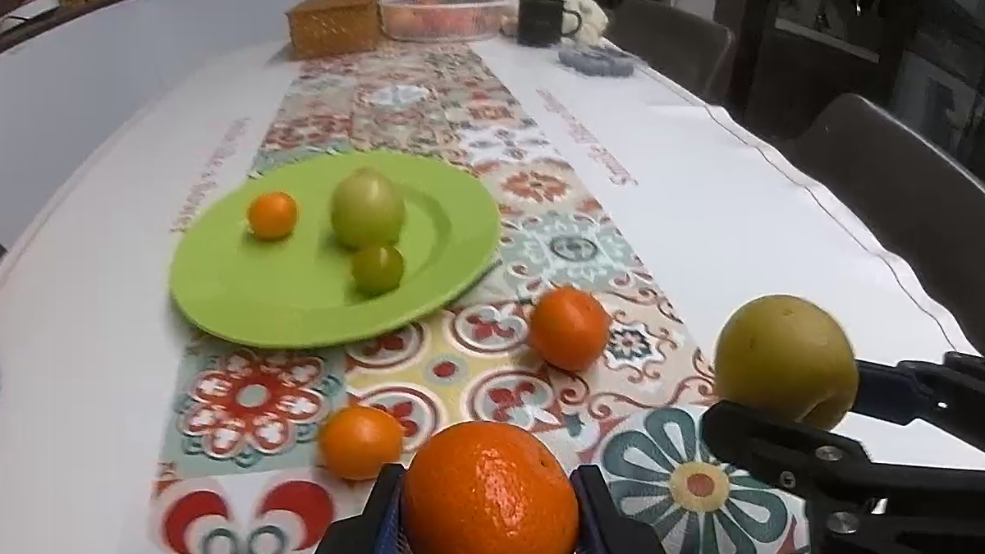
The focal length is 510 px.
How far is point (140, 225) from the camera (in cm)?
35.3
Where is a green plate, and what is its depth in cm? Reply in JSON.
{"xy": [246, 290], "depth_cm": 27.9}
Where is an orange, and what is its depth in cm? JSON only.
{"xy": [487, 516], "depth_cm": 9.1}
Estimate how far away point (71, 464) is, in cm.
19.4
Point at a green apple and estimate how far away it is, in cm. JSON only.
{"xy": [784, 357], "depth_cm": 12.4}
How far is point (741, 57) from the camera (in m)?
1.545
